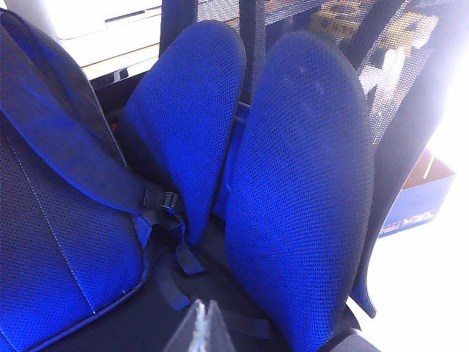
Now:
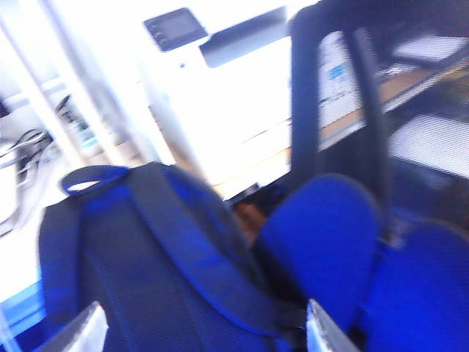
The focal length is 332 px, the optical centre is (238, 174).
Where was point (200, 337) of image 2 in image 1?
[43, 216]
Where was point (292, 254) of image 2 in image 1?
[159, 127]
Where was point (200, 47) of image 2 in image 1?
out of view
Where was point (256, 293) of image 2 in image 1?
[114, 167]
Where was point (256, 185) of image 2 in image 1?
[124, 70]
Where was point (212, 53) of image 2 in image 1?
out of view
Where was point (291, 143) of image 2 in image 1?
[164, 12]
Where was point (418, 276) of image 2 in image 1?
[276, 107]
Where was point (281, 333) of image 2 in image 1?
[142, 211]
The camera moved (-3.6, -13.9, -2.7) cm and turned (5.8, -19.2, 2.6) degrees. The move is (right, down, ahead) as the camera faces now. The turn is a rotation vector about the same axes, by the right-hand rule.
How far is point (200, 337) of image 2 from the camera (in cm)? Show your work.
Same point in image 1: (43, 216)
Lens distortion: small
With the camera's turn undone = (43, 216) rotated by (-5.8, 19.2, -2.6) degrees = (173, 249)
Parallax in y = 249 - 337 = -88 px
Pixels from centre = 249 - 174 = 75 px
Depth = (focal length * move down - pixels from centre * move ahead) / parallax = (332 * (-13.9) - 75 * (-2.7)) / (-88) = (-4614.8 - (-202.5)) / (-88) = -4412.3 / (-88) = 50.1 cm
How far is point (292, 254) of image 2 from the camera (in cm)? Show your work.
Same point in image 1: (159, 127)
Lens distortion: small
With the camera's turn undone = (159, 127) rotated by (-5.8, 19.2, -2.6) degrees = (271, 163)
Parallax in y = 163 - 254 = -91 px
Pixels from centre = 163 - 174 = -11 px
Depth = (focal length * move down - pixels from centre * move ahead) / parallax = (332 * (-13.9) - (-11) * (-2.7)) / (-91) = (-4614.8 - 29.7) / (-91) = -4644.5 / (-91) = 51.0 cm
